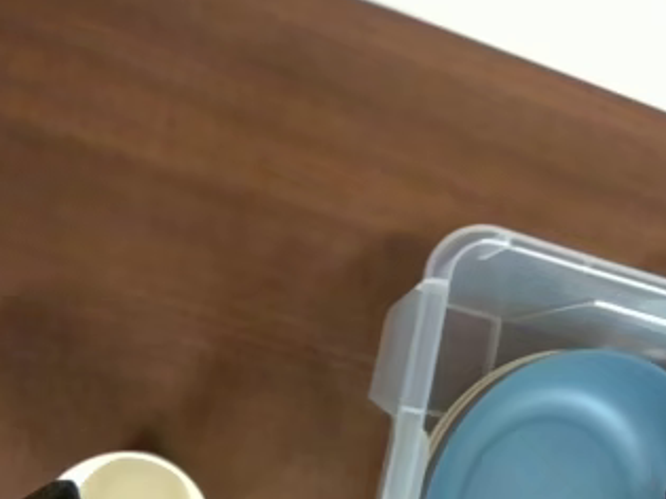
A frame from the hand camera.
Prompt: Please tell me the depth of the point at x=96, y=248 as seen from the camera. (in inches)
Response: ~16.0 in.

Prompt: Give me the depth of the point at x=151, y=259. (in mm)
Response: ~410 mm.

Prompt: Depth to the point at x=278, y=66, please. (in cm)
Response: ~44.4 cm.

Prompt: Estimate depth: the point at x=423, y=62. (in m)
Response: ~0.464 m.

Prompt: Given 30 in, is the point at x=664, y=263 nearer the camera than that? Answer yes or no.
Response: Yes.

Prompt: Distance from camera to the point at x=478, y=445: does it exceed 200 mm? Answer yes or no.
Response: Yes.

